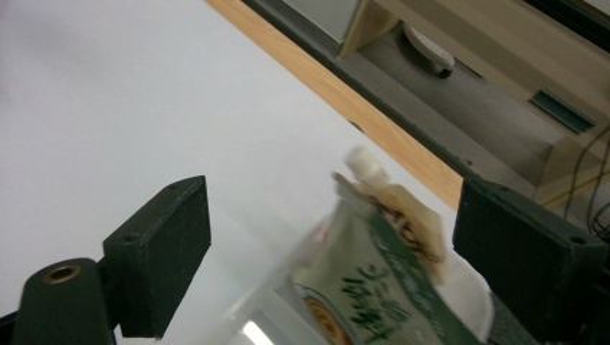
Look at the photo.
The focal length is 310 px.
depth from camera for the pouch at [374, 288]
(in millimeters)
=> approx. 197 mm
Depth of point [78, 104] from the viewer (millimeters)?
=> approx. 343 mm
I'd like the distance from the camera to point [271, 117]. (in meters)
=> approx. 0.412 m
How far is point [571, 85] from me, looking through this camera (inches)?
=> approx. 44.1 in
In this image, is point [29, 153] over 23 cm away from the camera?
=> yes
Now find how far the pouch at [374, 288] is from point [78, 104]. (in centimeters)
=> approx. 36.0 cm
